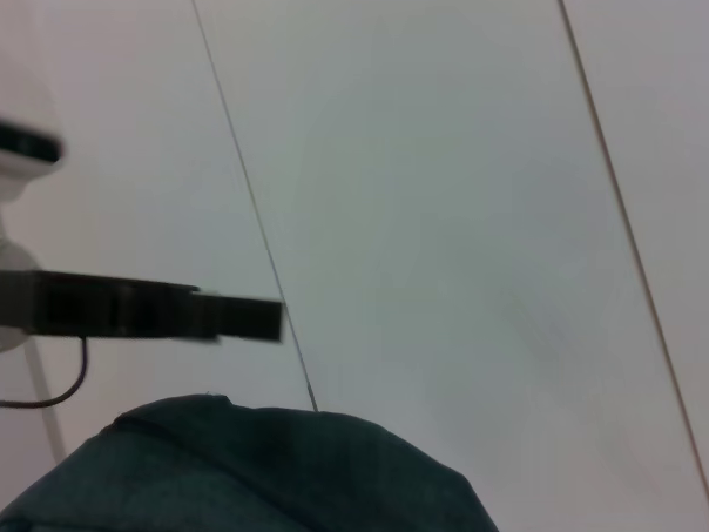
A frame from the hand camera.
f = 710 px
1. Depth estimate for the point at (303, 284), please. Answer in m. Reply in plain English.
The point at (303, 284) has a depth from the camera of 0.680 meters.
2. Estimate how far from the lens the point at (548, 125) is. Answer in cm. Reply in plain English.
The point at (548, 125) appears at a camera distance of 48.1 centimeters.
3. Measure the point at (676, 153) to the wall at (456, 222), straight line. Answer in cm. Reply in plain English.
Taking depth into account, the point at (676, 153) and the wall at (456, 222) are 16.8 centimeters apart.
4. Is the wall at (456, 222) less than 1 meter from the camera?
Yep.
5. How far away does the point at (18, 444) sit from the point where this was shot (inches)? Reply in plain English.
Along the camera's viewing axis, the point at (18, 444) is 47.0 inches out.
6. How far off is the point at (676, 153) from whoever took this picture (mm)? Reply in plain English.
The point at (676, 153) sits 431 millimeters from the camera.
